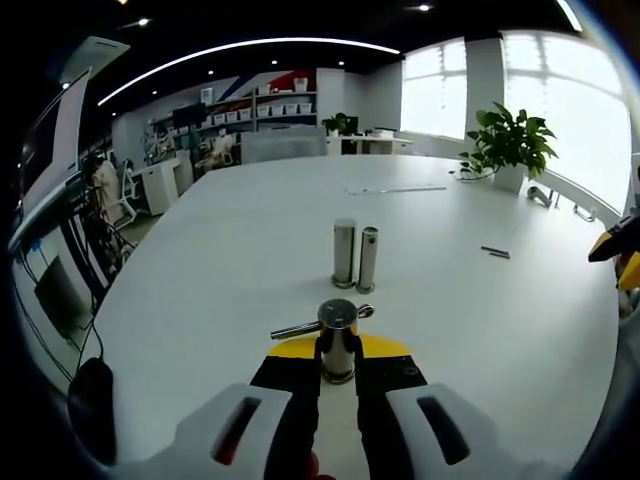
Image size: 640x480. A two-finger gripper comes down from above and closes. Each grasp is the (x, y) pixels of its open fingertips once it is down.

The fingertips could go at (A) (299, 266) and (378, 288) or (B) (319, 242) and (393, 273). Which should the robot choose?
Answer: B

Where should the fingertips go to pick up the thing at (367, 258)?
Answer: [[317, 244], [396, 267]]

